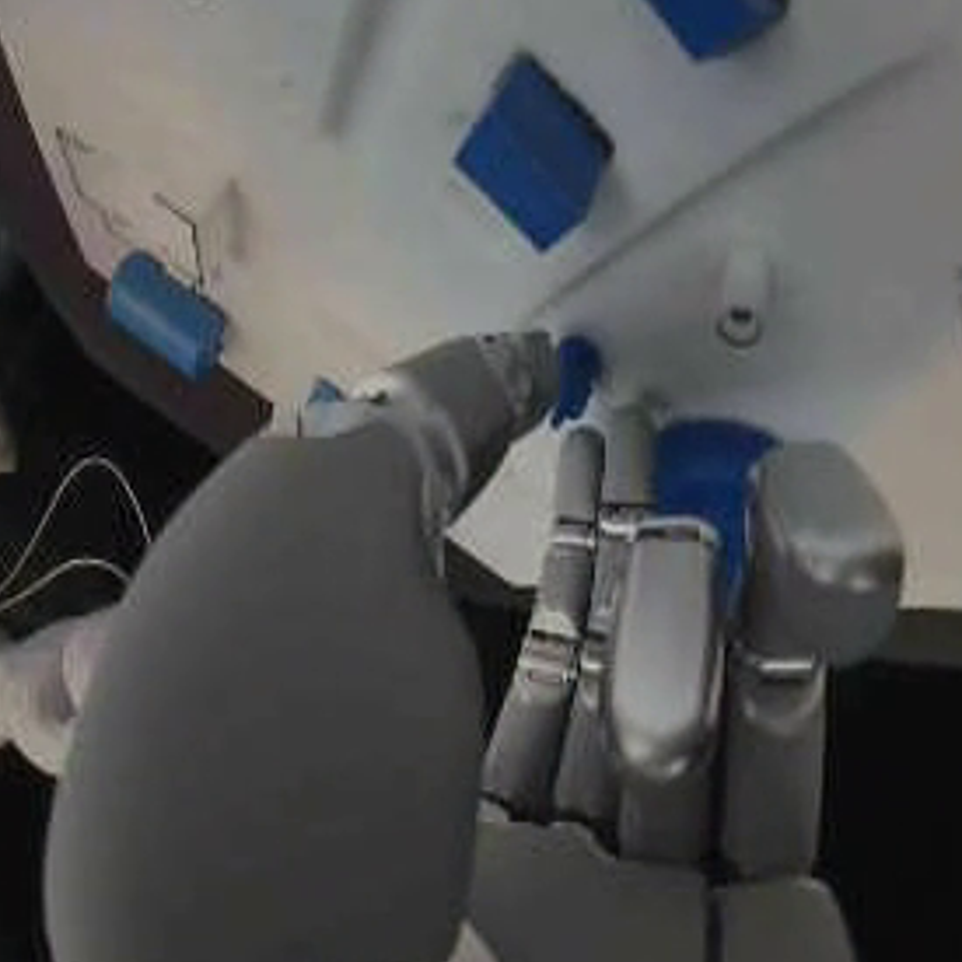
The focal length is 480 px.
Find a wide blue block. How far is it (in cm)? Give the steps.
Position in the image: (533, 148)
Edge pixels: (488, 105), (587, 204)
Apparent span = √((587 - 488)² + (204 - 105)²) = 140 px
Actual span ≈ 2.0 cm
Distance = focal length × actual span / apparent span = 480 × 2.0 / 140 = 6.9 cm
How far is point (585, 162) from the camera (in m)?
0.068
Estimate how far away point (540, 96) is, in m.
0.065
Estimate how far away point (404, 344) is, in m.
0.171
